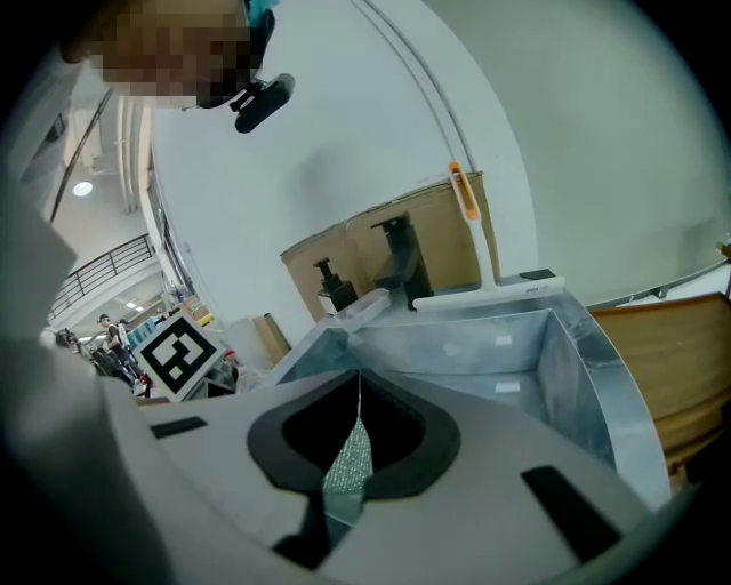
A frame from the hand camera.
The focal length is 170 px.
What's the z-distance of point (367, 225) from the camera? 38.3 centimetres
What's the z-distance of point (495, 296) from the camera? 22.2 centimetres
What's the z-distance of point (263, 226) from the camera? 56.6 centimetres
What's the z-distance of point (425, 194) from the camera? 29.8 centimetres
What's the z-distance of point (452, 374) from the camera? 28.9 centimetres
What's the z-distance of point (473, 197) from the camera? 23.3 centimetres
